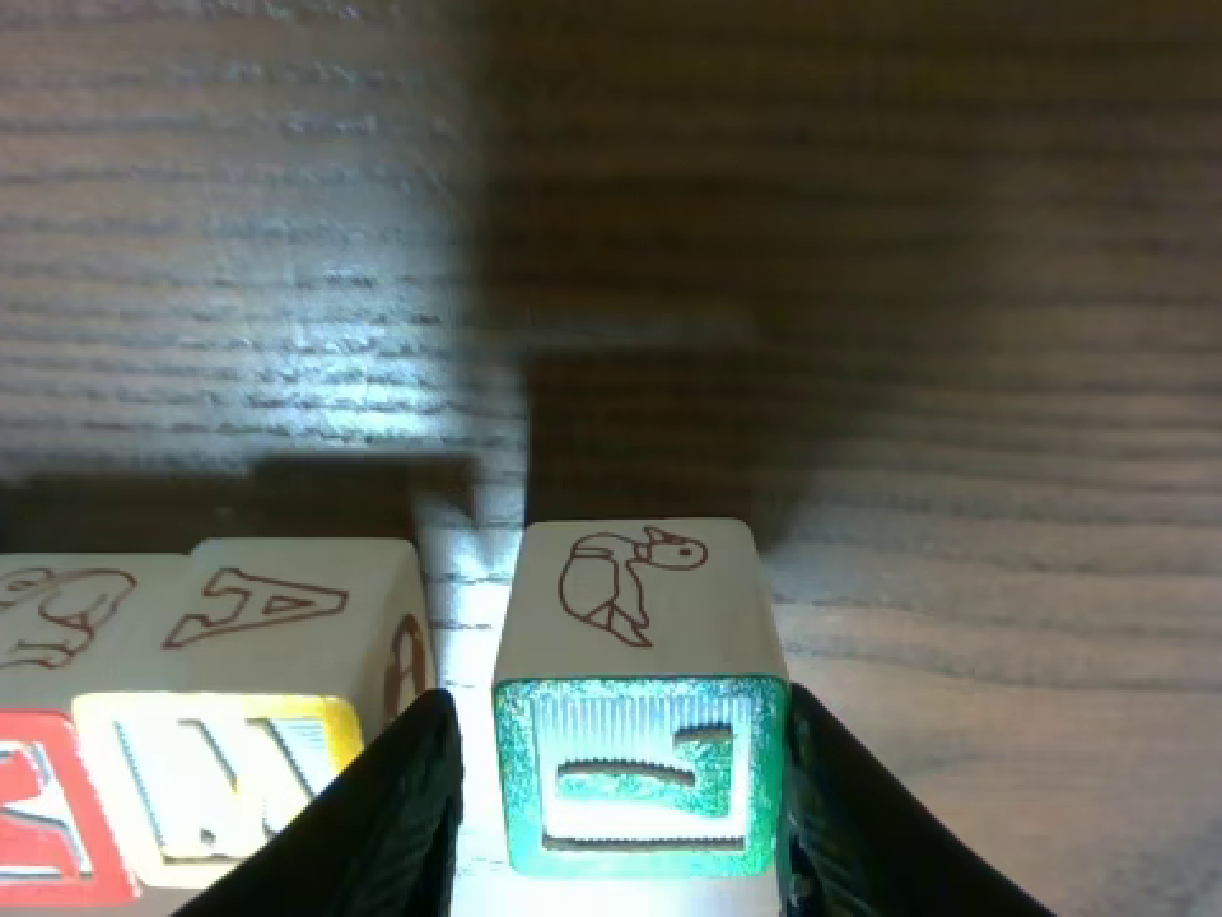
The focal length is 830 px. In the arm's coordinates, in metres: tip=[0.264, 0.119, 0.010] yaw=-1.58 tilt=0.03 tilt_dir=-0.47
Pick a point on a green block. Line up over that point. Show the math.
Green block: at (635, 762)
Going straight down, the gripper lands at: (599, 758)
Gap right in the image: about 0.004 m
Gap up in the image: about 0.007 m
Image right, in the arm's axes = (cos(yaw), sin(yaw)) = (cos(-1.58), sin(-1.58)) = (-0.009, -1.000)
Image up, in the arm's axes = (-sin(yaw), cos(yaw)) = (1.000, -0.009)
Move = gap right * image right + gap up * image up = 0.004 * (-0.009, -1.000) + 0.007 * (1.000, -0.009) = (0.007, -0.004) m
Goal = tip + move = (0.264, 0.119) + (0.007, -0.004) = (0.271, 0.115) m
Length of the move = sqrt(0.007^2 + (-0.004)^2) = 0.008 m
Lined up before the move (within 0.02 m)? 0.008 < 0.02, so yes
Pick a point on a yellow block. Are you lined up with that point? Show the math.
Yellow block: at (253, 762)
Going straight down, the gripper lands at: (599, 758)
Gap right in the image: about -0.036 m
Gap up in the image: about 0.005 m
Image right, in the arm's axes = (cos(yaw), sin(yaw)) = (cos(-1.58), sin(-1.58)) = (-0.009, -1.000)
Image up, in the arm's axes = (-sin(yaw), cos(yaw)) = (1.000, -0.009)
Move = gap right * image right + gap up * image up = -0.036 * (-0.009, -1.000) + 0.005 * (1.000, -0.009) = (0.005, 0.036) m
Goal = tip + move = (0.264, 0.119) + (0.005, 0.036) = (0.269, 0.155) m
Length of the move = sqrt(0.005^2 + 0.036^2) = 0.036 m
Lined up (within 0.02 m)? 0.036 >= 0.02, so no
